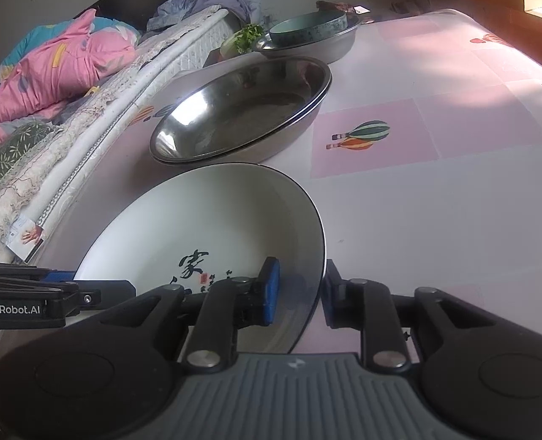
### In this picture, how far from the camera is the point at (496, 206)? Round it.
16 centimeters

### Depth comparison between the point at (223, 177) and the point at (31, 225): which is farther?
the point at (31, 225)

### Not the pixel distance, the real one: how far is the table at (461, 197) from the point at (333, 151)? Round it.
11 centimeters

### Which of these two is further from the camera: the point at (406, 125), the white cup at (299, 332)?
white cup not found

